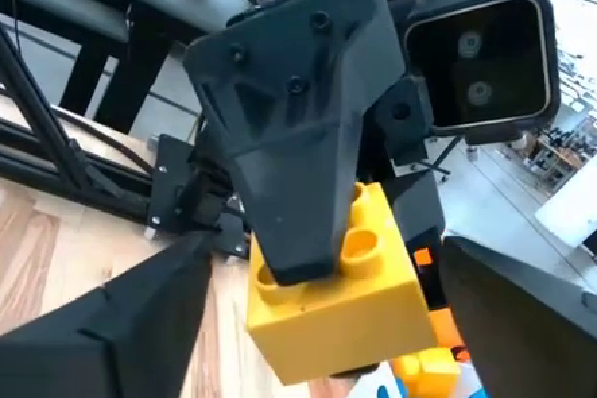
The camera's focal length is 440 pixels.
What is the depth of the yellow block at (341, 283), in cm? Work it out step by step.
True size ≈ 3.0 cm
Edge pixels: (249, 316), (409, 260)
Apparent size = √((409 - 249)² + (316 - 260)²) = 170 px
Depth = focal length · true size / apparent size = 440 · 3.0 / 170 = 7.8 cm
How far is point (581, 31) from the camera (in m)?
4.256
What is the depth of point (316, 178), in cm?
8.8
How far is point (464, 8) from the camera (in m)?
0.149
